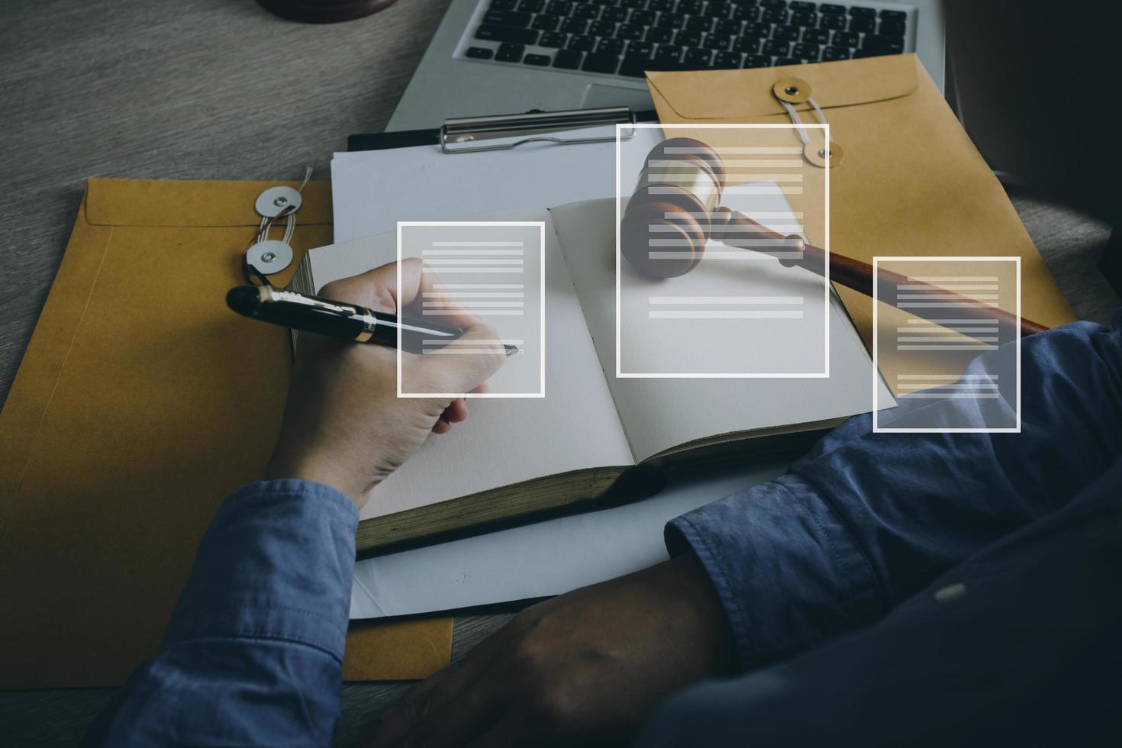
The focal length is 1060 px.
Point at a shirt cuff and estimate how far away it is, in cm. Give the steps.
Location: (780, 566)
Opposite edges: (694, 511), (859, 623)
Apparent size = √((859 - 694)² + (623 - 511)²) = 199 px
Real size ≈ 8.8 cm
Depth = focal length · real size / apparent size = 1060 · 8.8 / 199 = 46.9 cm
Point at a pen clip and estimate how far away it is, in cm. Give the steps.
Location: (315, 303)
Opposite edges: (269, 291), (364, 314)
Apparent size = √((364 - 269)² + (314 - 291)²) = 98 px
Real size ≈ 4.6 cm
Depth = focal length · real size / apparent size = 1060 · 4.6 / 98 = 49.8 cm
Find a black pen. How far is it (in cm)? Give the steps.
Location: (340, 320)
Opposite edges: (226, 298), (517, 351)
Apparent size = √((517 - 226)² + (351 - 298)²) = 296 px
Real size ≈ 14.1 cm
Depth = focal length · real size / apparent size = 1060 · 14.1 / 296 = 50.5 cm
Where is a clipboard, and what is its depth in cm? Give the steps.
Location: (504, 129)
Opposite edges: (346, 145), (656, 116)
Apparent size = √((656 - 346)² + (145 - 116)²) = 311 px
Real size ≈ 20.1 cm
Depth = focal length · real size / apparent size = 1060 · 20.1 / 311 = 68.5 cm
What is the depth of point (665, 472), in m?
0.533
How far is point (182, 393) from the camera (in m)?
0.573
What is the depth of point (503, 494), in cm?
51.7
